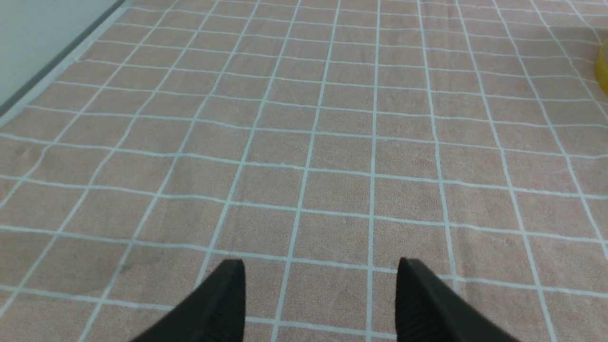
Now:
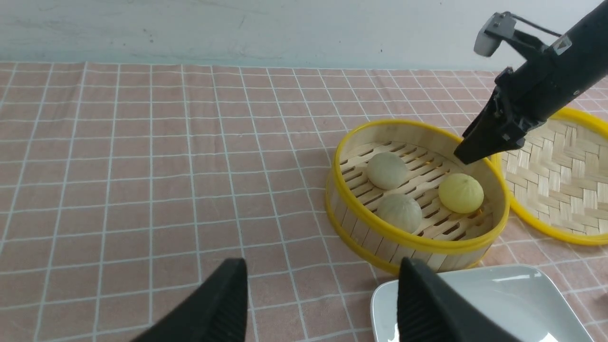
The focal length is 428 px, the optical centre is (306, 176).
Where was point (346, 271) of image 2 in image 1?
out of view
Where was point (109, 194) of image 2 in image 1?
[335, 34]
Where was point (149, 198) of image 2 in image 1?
[375, 42]
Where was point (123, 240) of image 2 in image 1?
[347, 68]
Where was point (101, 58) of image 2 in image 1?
out of view
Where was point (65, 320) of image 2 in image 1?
[286, 117]
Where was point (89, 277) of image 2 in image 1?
[311, 89]
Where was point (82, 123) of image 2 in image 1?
out of view
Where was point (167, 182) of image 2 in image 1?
[394, 33]
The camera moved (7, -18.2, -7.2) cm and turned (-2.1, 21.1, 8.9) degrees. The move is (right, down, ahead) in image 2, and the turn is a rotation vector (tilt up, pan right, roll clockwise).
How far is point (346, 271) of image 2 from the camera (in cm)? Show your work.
Match in image 1: out of view, so can't triangulate
Estimated depth ~ 49.1 cm
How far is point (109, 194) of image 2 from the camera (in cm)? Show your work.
Match in image 1: (335, 34)
Lens distortion: small
Corrected for the turn = (335, 34) rotated by (2.1, -21.1, -8.9) degrees = (147, 18)
Shift in y = 18 - 194 = -176 px
Pixels from centre = 18 - 176 = -158 px
Depth = (focal length * move down - pixels from centre * move ahead) / shift = (428 * (-18.2) - (-158) * (-7.2)) / (-176) = (-7789.6 - 1137.6) / (-176) = -8927.2 / (-176) = 50.7 cm
